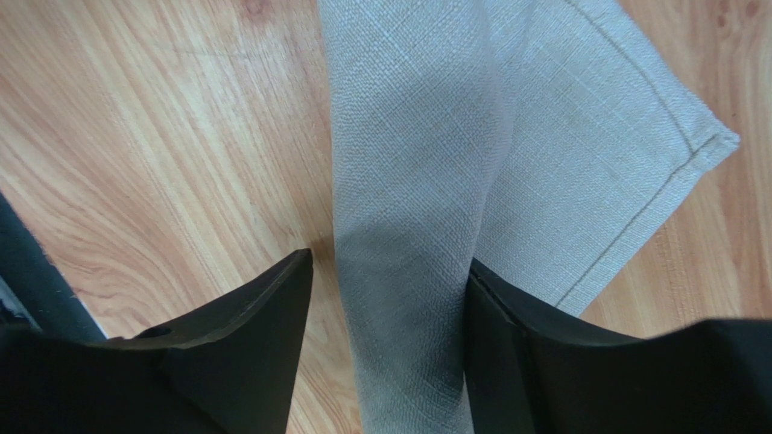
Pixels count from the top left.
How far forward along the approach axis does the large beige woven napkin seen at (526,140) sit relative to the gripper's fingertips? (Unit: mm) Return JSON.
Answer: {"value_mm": 34}
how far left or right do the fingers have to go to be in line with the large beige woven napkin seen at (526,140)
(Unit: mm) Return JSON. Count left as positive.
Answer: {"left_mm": -56}
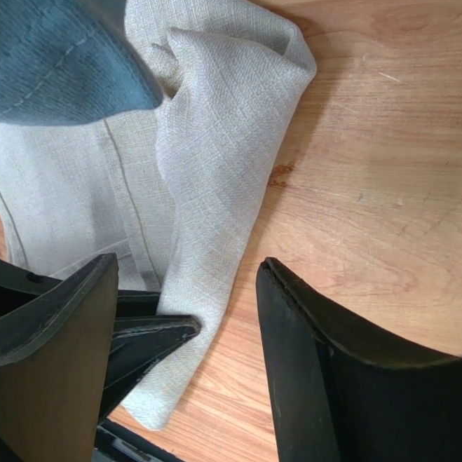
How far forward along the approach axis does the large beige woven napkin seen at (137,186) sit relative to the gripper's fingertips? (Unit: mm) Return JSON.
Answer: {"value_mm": 91}
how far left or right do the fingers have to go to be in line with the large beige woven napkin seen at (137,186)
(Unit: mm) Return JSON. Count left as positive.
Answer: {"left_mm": 27}
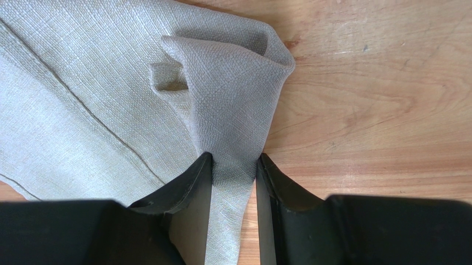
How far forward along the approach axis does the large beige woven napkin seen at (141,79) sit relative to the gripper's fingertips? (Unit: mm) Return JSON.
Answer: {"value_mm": 26}
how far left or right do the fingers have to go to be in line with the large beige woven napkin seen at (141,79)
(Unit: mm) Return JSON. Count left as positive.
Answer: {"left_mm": 51}
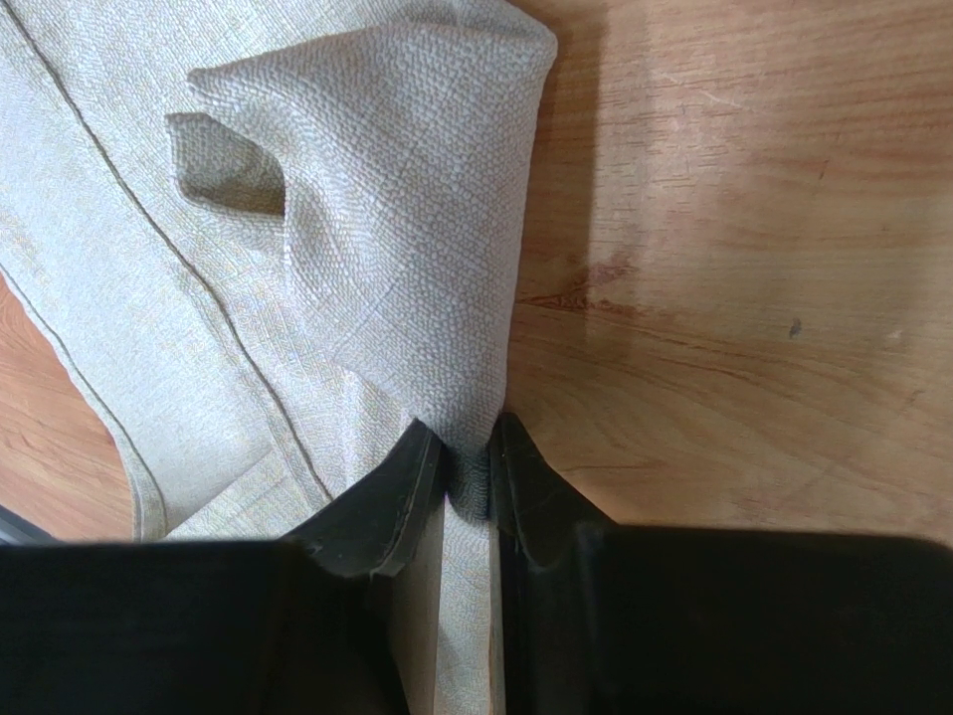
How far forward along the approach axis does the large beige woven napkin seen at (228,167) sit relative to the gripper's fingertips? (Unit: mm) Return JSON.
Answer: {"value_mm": 54}
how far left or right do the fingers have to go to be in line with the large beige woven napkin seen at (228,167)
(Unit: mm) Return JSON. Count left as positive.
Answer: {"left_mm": 58}
